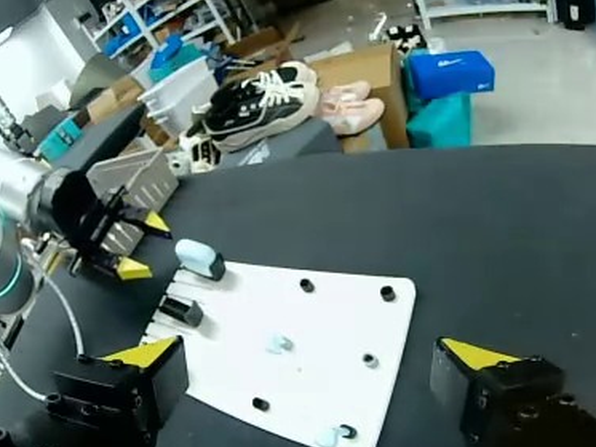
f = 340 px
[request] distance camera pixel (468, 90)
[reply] 1.123 metres
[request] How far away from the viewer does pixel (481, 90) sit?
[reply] 1.114 metres
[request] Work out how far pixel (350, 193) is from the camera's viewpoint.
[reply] 0.393 metres
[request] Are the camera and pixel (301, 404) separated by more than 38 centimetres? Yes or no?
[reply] no
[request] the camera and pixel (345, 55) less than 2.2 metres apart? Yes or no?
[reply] yes
